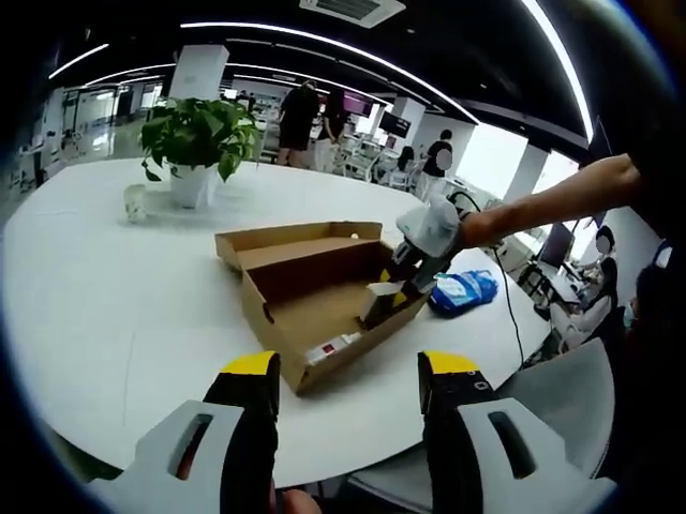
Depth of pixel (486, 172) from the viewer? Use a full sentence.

Relative to the camera, pixel (486, 172) sits at a depth of 180.6 inches.

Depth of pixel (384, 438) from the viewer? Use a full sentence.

Relative to the camera, pixel (384, 438) sits at a depth of 8.5 inches.

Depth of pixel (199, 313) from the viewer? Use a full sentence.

Relative to the camera, pixel (199, 313) sits at a depth of 11.1 inches.

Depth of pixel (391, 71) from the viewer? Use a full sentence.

Relative to the camera, pixel (391, 71) sits at a depth of 154.4 inches.

